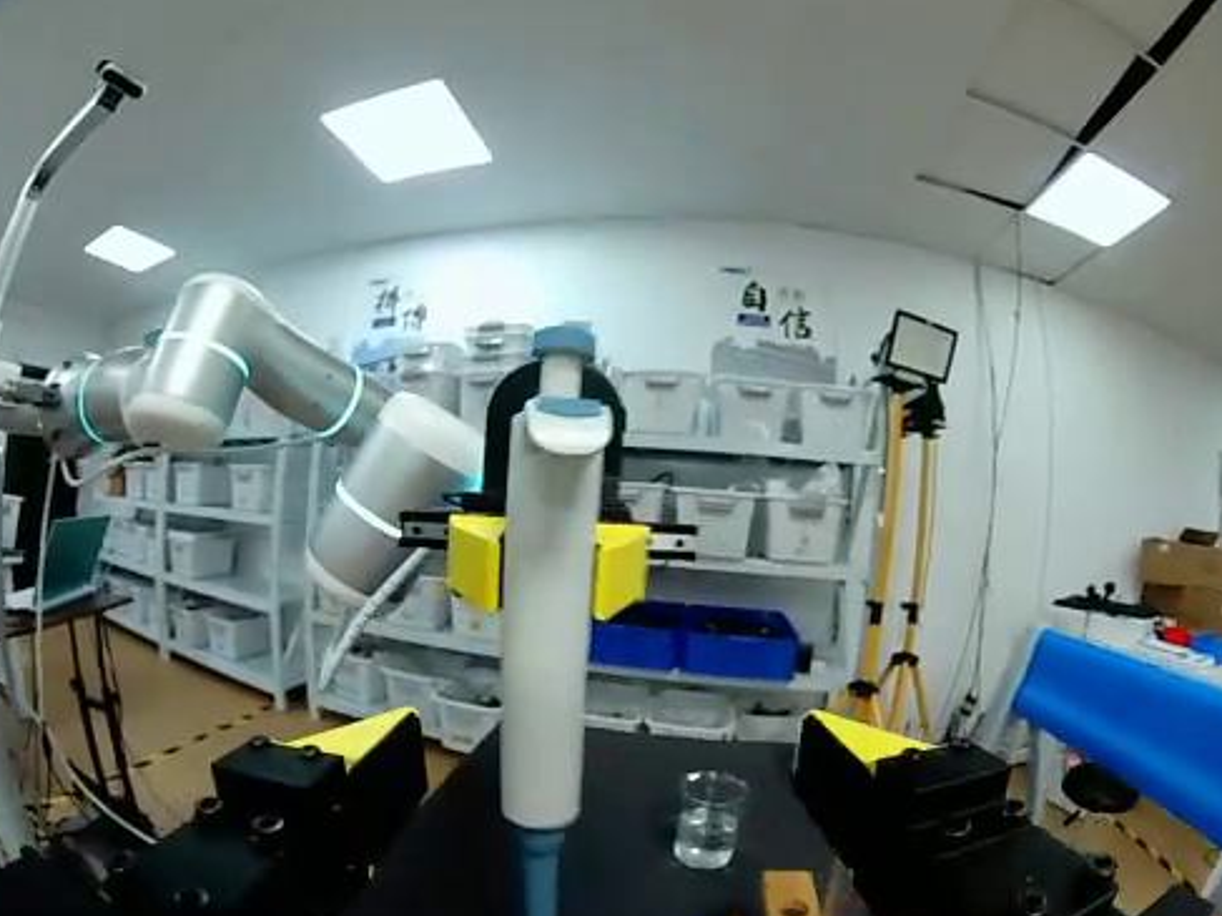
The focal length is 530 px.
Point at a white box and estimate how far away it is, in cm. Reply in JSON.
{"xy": [723, 510], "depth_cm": 176.2}
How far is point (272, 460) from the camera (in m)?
2.683
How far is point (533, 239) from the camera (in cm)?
249.8
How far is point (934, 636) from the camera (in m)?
2.214
